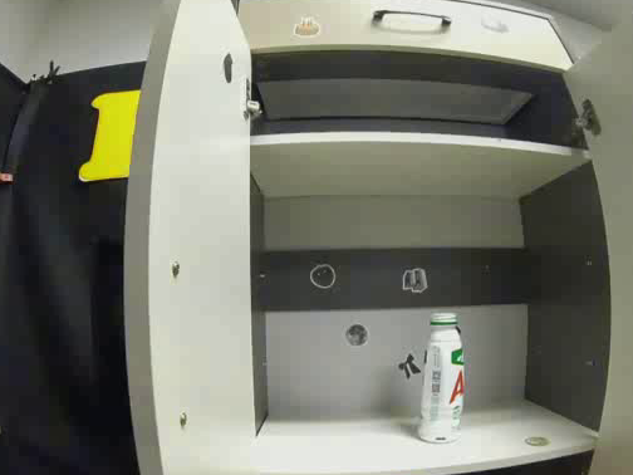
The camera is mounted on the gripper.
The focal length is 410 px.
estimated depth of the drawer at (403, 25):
20.8in.
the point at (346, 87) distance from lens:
26.2in.
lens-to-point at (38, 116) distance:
35.8in.
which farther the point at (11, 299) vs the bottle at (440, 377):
The point at (11, 299).
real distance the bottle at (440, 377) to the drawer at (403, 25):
23.3in.
